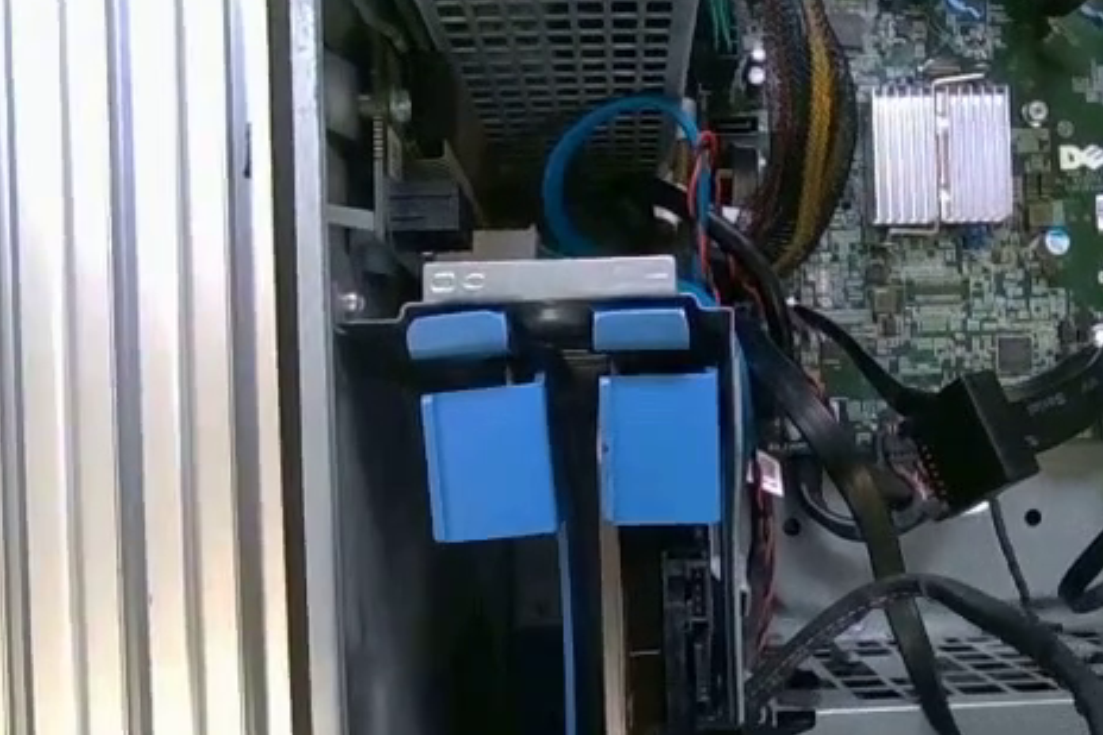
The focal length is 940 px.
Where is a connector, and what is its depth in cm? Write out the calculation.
Position in the image: (968, 429)
Edges: (946, 387), (998, 491)
Size in the image = sqrt((998 - 946)**2 + (491 - 387)**2) = 116 px
Real size ~ 3.4 cm
Depth = focal length * real size / size in the image = 940 * 3.4 / 116 = 27.6 cm
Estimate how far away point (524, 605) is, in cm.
30.3
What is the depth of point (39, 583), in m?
0.315
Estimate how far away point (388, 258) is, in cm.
17.9
